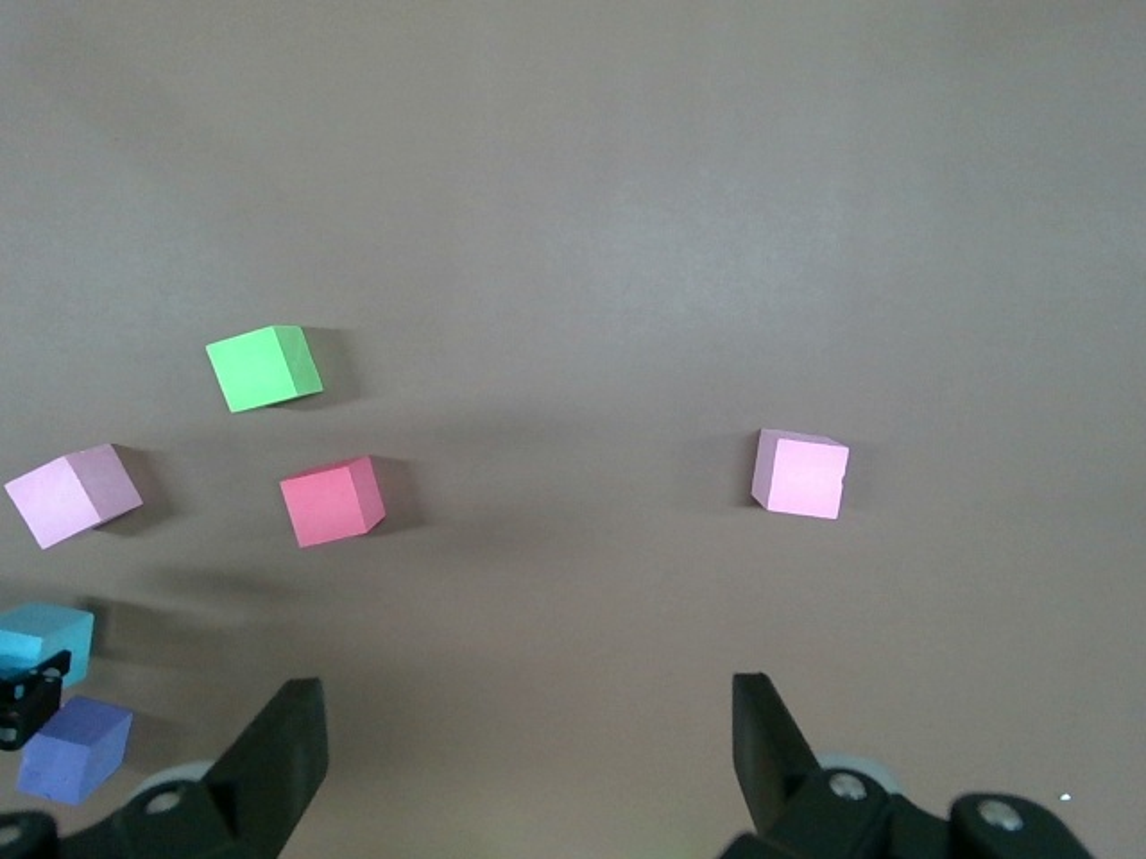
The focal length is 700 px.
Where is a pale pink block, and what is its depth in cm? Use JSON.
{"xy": [797, 478], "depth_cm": 56.7}
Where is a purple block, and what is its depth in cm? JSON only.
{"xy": [81, 491], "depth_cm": 57.2}
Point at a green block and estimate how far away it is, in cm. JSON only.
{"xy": [264, 367], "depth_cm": 56.1}
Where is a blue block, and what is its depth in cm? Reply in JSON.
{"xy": [74, 756], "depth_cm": 61.5}
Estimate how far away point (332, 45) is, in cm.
57.7
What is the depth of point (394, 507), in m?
0.64
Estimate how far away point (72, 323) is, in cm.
61.5
